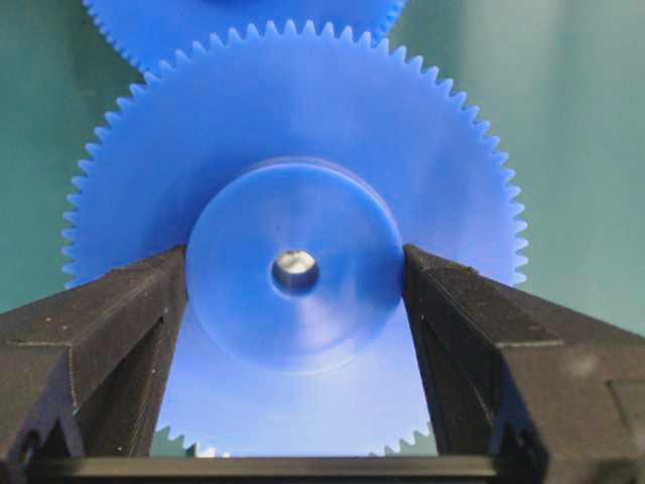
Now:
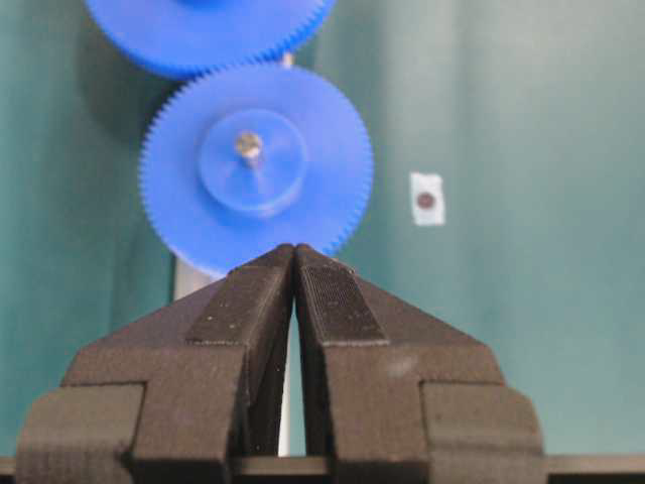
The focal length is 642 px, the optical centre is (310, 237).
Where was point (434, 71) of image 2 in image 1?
[519, 79]
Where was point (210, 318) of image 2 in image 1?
on the gripper
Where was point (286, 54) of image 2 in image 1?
hidden
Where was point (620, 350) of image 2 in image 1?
out of view
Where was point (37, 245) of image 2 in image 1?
[24, 283]
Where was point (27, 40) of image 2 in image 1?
out of view
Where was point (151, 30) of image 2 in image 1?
[154, 37]
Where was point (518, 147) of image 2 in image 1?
[611, 192]
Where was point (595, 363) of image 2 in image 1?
out of view
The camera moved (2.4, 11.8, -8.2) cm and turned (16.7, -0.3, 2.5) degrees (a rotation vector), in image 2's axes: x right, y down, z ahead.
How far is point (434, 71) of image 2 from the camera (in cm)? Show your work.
Same point in image 1: (519, 79)
Lens distortion: small
Without the rotation = (519, 79) rotated by (-16.7, 0.3, -2.5) degrees = (514, 260)
Shift in y = 260 - 71 = 189 px
Pixels from centre = 260 - 237 = 23 px
Depth = (focal length * move down - pixels from centre * move ahead) / shift = (642 * 11.8 - 23 * (-8.2)) / 189 = (7575.6 - (-188.6)) / 189 = 7764.2 / 189 = 41.1 cm
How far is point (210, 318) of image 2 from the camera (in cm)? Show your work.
Same point in image 1: it moves with the camera, so can't triangulate
Estimated depth: about 9.8 cm
